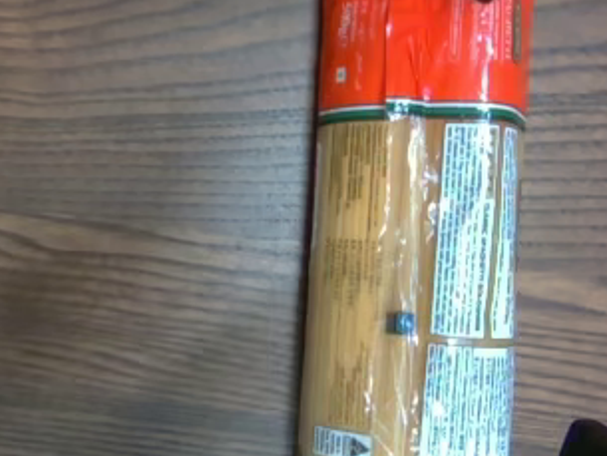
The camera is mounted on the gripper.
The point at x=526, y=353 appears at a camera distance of 287 mm.
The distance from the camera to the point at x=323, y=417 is 246 mm.
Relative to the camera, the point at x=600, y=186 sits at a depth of 292 mm.
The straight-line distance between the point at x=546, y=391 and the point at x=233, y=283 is 139 mm.
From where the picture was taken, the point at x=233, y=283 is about 269 mm away.
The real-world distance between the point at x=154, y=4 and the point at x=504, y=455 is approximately 222 mm.
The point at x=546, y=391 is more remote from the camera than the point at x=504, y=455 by 43 mm.
